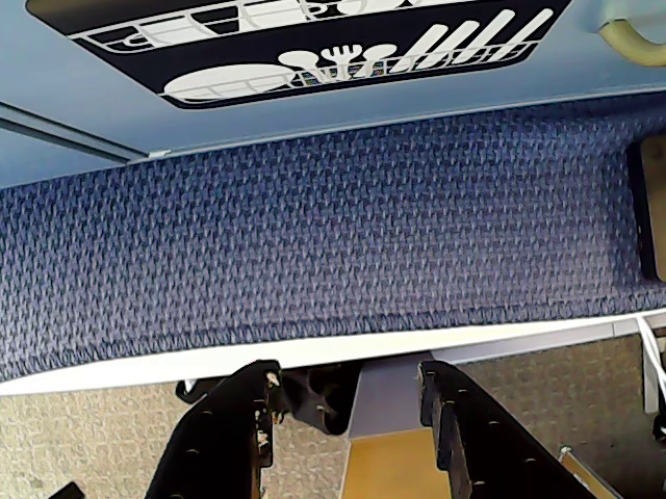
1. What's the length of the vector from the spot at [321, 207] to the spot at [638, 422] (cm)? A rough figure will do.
104 centimeters.
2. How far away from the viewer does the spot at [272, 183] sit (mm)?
346 millimeters.
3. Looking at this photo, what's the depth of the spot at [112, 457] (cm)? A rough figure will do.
121 centimeters.
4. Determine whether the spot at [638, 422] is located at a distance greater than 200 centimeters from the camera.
No.
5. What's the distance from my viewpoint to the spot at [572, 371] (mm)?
1165 millimeters.
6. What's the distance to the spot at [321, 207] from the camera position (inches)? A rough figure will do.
14 inches.
